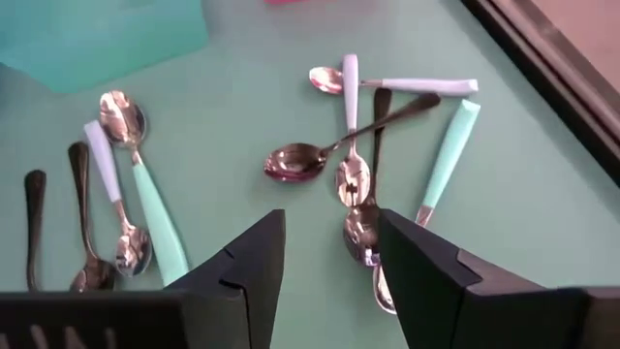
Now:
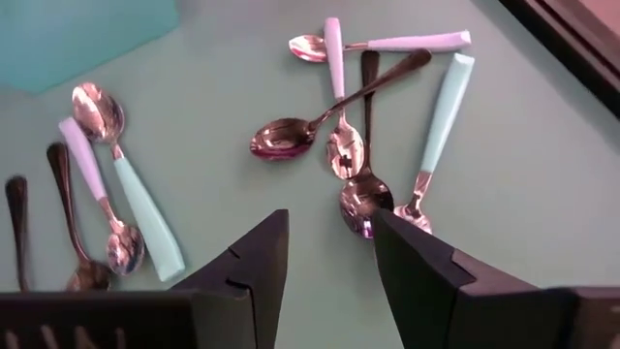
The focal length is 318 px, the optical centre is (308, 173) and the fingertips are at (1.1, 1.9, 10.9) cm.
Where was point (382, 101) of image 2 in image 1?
[391, 136]
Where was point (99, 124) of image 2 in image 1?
[122, 130]
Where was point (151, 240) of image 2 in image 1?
[160, 247]
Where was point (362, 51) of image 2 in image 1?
[376, 88]
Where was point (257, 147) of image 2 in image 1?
[271, 168]
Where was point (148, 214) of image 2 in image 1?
[160, 221]
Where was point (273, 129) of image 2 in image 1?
[287, 152]
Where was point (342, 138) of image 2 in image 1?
[350, 167]
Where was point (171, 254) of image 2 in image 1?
[178, 263]
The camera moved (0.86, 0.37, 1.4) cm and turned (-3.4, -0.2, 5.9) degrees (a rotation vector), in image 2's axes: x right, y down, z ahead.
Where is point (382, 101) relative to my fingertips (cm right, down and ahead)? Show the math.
In image 1: (391, 136)
Lens distortion: small
With the camera's turn undone = (391, 136) rotated by (3.4, 0.2, -5.9) degrees = (388, 108)
Parallax in y = 108 − 101 = 7 px, too small to triangulate
Depth by eye ≈ 26.8 cm
Right of the camera = (x − centre x) × depth / focal length = (382 − 308) × 26.8 / 318 = 6.2 cm
Down from the camera = (y − centre y) × depth / focal length = (101 − 173) × 26.8 / 318 = -6.1 cm
Offset = (right, down, depth) − fingertips = (6.2, -6.1, 26.8) − (1.1, 1.9, 10.9) = (5.1, -8.0, 15.9) cm
Between the fingers? no
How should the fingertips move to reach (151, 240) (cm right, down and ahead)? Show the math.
In image 1: (160, 247)
Lens distortion: small
With the camera's turn undone = (160, 247) rotated by (3.4, 0.2, -5.9) degrees = (171, 242)
Parallax in x = 171 − 151 = 20 px
Pixels from centre = 171 − 308 = -137 px
Depth = (focal length × move right − pixels from centre × move ahead) / parallax = (318 × 0.86 − (-137) × 1.4) / 20 = (273.48 − (-191.8)) / 20 = 465.28 / 20 = 23.3 cm
Right of the camera = (x − centre x) × depth / focal length = (151 − 308) × 23.3 / 318 = -11.5 cm
Down from the camera = (y − centre y) × depth / focal length = (240 − 173) × 23.3 / 318 = 4.9 cm
Offset = (right, down, depth) − fingertips = (-11.5, 4.9, 23.3) − (1.1, 1.9, 10.9) = (-12.6, 3.0, 12.4) cm
Between the fingers? no
